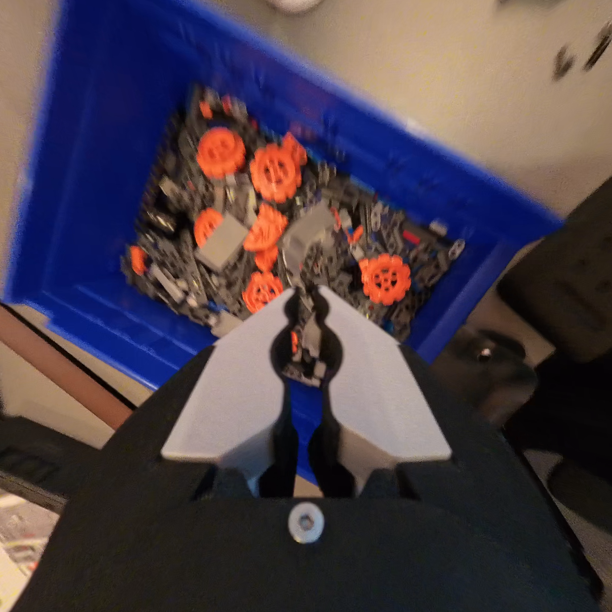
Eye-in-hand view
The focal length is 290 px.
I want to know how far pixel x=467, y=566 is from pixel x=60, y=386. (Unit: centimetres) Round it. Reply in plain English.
Around 39cm.
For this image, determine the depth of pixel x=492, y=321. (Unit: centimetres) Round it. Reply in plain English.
Pixel x=492, y=321 sits about 26cm away.
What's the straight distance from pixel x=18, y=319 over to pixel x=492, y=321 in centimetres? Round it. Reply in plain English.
Straight line: 49cm.
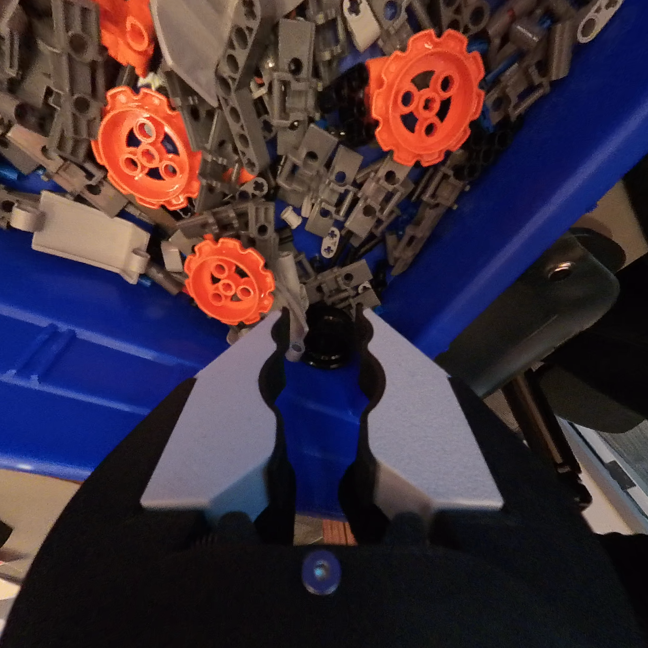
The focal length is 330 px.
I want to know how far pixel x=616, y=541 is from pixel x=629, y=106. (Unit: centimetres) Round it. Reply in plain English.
Around 29cm.
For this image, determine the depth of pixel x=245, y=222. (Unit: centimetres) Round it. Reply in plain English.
Pixel x=245, y=222 sits about 14cm away.
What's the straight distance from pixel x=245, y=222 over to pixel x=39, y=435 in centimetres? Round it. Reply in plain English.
Straight line: 11cm.
